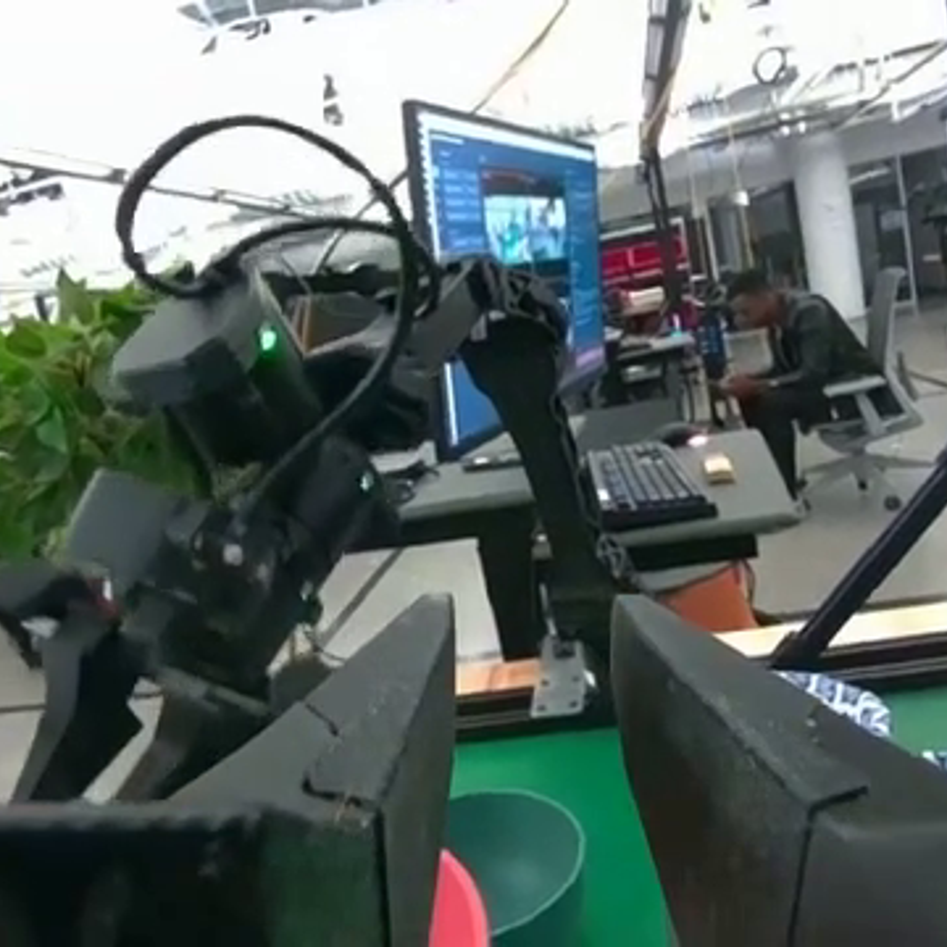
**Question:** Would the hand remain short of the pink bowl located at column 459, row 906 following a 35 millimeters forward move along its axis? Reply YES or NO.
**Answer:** YES

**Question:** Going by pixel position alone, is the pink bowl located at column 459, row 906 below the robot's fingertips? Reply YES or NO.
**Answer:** YES

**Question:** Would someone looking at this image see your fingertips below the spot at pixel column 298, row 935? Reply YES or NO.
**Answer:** NO

